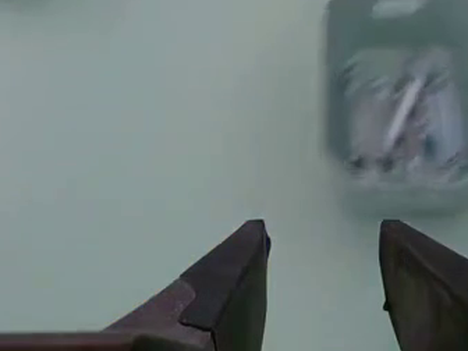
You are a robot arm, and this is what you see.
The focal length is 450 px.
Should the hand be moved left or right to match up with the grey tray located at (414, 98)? I'd say right.
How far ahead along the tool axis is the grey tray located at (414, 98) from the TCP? About 8.1 in along the axis.
